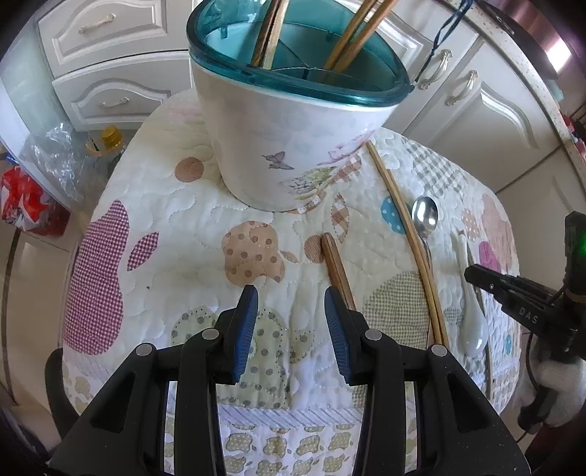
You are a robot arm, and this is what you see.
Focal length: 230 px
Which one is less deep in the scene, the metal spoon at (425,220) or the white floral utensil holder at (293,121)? The white floral utensil holder is closer to the camera.
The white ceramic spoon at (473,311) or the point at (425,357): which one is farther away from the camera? I think the white ceramic spoon at (473,311).
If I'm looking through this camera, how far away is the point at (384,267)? Roughly 18.1 centimetres from the viewpoint.
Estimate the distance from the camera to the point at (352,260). The depth is 17.6 centimetres.
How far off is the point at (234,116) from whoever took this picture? That's 8.5 centimetres.
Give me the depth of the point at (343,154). Maybe 10.9 centimetres.
